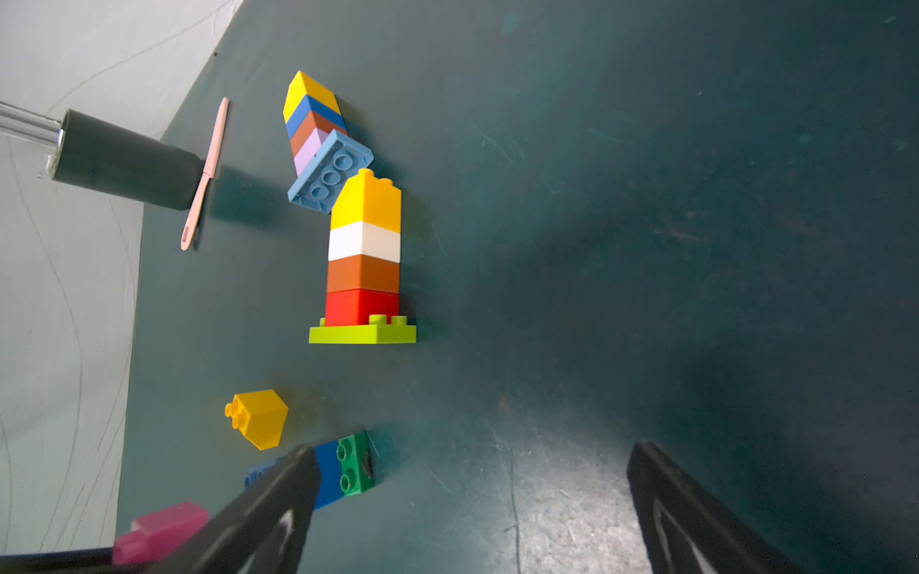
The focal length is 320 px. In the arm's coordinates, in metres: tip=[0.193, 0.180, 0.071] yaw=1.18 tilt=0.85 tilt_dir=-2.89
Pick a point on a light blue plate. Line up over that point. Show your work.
Light blue plate: pixel (330, 172)
Going straight down, the gripper lands at: (547, 424)
Offset right in the image ≈ -0.158 m
Offset up in the image ≈ 0.155 m
Image right, in the arm's axes = (cos(yaw), sin(yaw)) = (cos(1.18), sin(1.18)) = (0.381, 0.925)
Image up, in the arm's axes = (-sin(yaw), cos(yaw)) = (-0.925, 0.381)
Move = offset right · image right + offset up · image up = -0.158 · (0.381, 0.925) + 0.155 · (-0.925, 0.381) = (-0.204, -0.087) m
Target = tip + move = (0.193, 0.180) + (-0.204, -0.087) = (-0.011, 0.093) m
Distance to move = √((-0.204)² + (-0.087)²) = 0.222 m
Lined up to begin with (within 0.02 m)? 0.222 ≥ 0.02, so no
